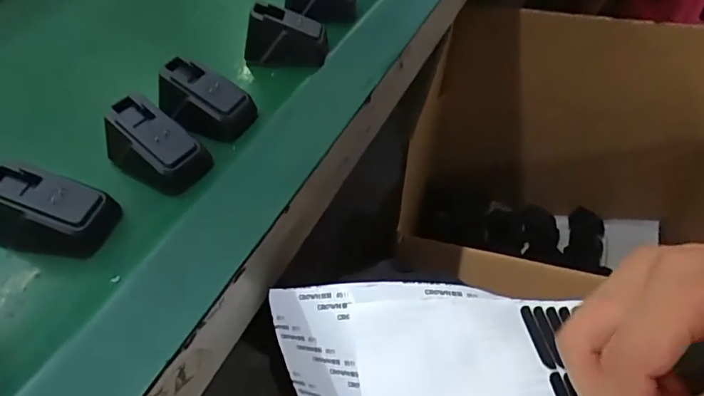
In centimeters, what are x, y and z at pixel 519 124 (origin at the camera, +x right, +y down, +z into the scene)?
(35.3, -15.5, 104.5)

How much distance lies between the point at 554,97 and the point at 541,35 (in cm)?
17.8

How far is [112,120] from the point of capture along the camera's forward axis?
0.327 m

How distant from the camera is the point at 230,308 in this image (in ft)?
0.984

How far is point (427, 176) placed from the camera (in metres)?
1.048

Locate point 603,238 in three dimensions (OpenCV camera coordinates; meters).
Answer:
(0.499, 0.081, 0.985)

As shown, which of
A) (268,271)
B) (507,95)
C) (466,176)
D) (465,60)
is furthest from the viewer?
(466,176)

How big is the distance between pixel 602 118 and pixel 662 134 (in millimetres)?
187

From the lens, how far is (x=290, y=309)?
297 millimetres

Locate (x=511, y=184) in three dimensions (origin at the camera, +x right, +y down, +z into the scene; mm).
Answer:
(359, -31, 1114)

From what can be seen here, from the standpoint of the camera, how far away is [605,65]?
1.052 metres

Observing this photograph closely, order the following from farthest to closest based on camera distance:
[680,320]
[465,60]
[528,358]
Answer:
[465,60] → [528,358] → [680,320]

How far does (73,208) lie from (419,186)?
81.1cm

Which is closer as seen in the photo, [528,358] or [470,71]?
[528,358]

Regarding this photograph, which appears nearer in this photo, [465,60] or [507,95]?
[465,60]

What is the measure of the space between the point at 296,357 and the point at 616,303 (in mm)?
181

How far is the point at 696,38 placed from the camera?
1075 millimetres

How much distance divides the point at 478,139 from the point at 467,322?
0.813 meters

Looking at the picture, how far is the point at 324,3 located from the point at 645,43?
0.862m

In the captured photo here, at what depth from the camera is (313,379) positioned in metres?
0.297

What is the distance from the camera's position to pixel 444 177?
1.062 meters

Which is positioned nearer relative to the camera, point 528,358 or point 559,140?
point 528,358

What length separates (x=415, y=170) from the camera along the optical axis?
1.023 meters
